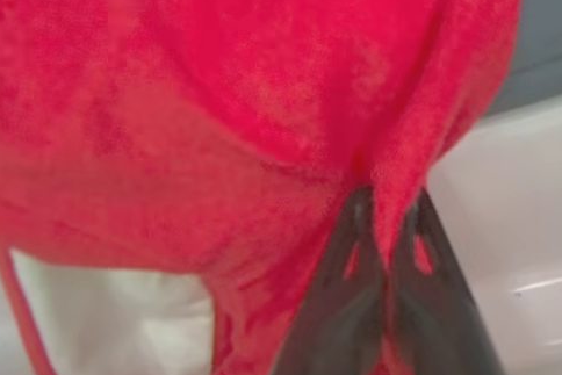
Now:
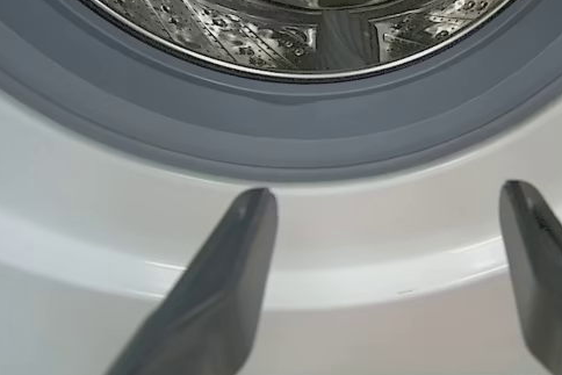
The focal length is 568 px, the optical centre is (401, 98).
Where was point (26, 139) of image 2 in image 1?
out of view
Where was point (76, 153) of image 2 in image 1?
out of view
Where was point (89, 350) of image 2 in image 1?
out of view
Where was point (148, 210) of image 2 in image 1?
out of view
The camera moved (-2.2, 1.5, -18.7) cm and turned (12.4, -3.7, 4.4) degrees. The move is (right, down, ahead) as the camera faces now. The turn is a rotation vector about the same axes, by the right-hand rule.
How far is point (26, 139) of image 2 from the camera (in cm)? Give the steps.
Same point in image 1: out of view, so can't triangulate
Depth ≈ 23.6 cm
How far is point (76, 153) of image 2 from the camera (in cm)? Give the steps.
Same point in image 1: out of view, so can't triangulate
Depth ≈ 24.5 cm
